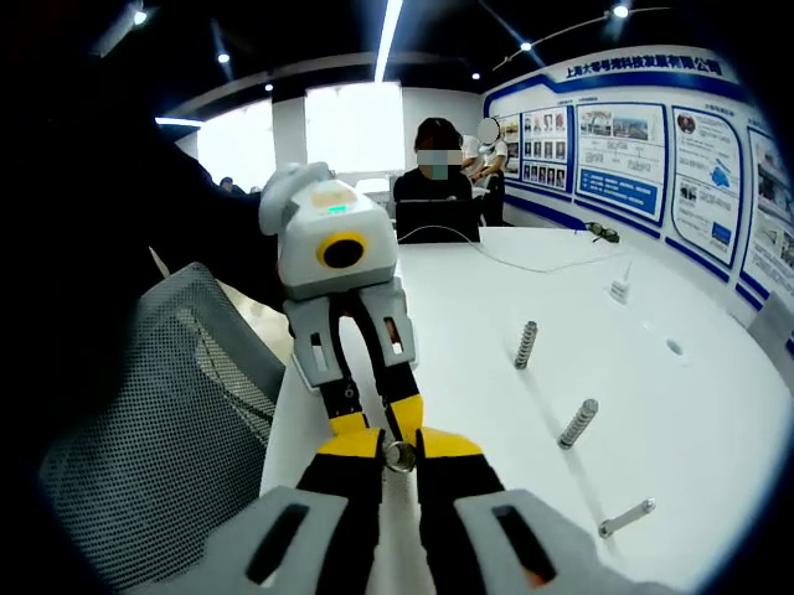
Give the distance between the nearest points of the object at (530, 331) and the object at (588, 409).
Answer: 100 millimeters
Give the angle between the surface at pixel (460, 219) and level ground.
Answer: 81 degrees
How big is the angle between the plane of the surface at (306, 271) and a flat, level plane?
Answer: 63 degrees
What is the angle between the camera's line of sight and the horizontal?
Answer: 29 degrees
